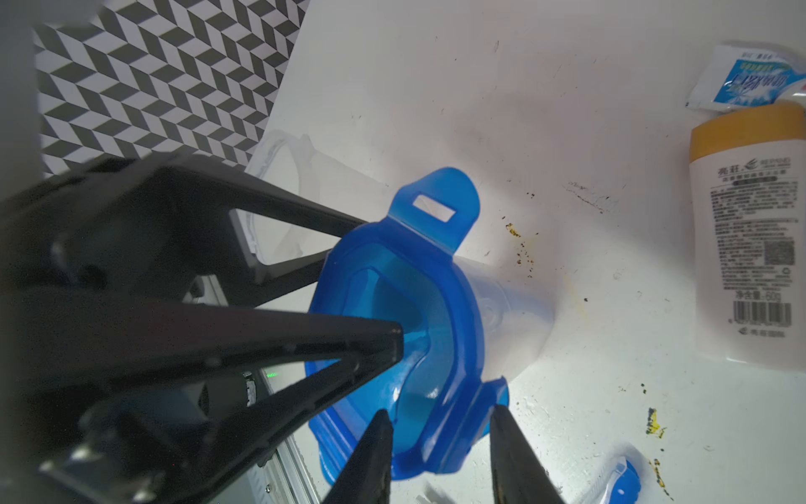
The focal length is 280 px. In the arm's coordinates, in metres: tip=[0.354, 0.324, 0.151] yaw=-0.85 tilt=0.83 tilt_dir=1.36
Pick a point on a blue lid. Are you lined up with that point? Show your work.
Blue lid: at (443, 389)
Where the gripper would land if lowered vertically: (427, 424)
Error right in the image ≈ 0.008 m
Error up in the image ≈ 0.012 m
Image right, in the arm's axes = (cos(yaw), sin(yaw)) = (cos(-0.85), sin(-0.85)) = (0.660, -0.751)
Image up, in the arm's axes = (-sin(yaw), cos(yaw)) = (0.751, 0.660)
Move = error right · image right + error up · image up = 0.008 · (0.660, -0.751) + 0.012 · (0.751, 0.660) = (0.014, 0.002) m
Goal = tip + move = (0.354, 0.324) + (0.014, 0.002) = (0.368, 0.326) m
Distance to move = √(0.014² + 0.002²) = 0.014 m
Lined up (within 0.02 m)? 0.014 < 0.02, so yes
